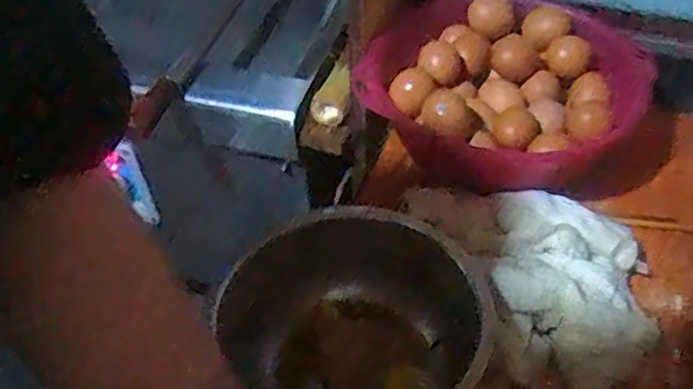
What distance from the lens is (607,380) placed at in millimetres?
518

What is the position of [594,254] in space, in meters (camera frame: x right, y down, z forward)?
(0.221, 0.053, 0.580)

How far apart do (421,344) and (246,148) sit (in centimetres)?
39.4

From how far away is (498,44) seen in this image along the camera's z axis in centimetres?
71.5

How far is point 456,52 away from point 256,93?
9.49 inches

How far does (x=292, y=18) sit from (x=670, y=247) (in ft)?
2.219

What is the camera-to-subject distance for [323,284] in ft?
1.888

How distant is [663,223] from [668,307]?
0.103m

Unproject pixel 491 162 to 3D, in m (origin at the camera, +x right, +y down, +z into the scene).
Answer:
(0.133, -0.029, 0.609)

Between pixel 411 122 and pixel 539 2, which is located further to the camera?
pixel 539 2

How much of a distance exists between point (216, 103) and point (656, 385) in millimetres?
551

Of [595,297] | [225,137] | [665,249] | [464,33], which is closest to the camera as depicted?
[595,297]

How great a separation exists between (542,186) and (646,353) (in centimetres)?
17.3

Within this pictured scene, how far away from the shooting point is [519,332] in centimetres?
53.6

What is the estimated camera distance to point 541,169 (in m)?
0.585

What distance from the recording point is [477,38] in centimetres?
71.7

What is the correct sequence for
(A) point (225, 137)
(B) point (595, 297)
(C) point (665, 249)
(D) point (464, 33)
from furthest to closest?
1. (A) point (225, 137)
2. (D) point (464, 33)
3. (C) point (665, 249)
4. (B) point (595, 297)

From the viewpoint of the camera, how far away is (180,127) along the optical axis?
87.1 centimetres

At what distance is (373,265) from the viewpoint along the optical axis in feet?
1.855

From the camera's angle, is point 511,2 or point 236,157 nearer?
point 511,2

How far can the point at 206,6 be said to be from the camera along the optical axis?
1.141 meters

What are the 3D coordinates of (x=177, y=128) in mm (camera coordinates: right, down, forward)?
(-211, -82, 875)
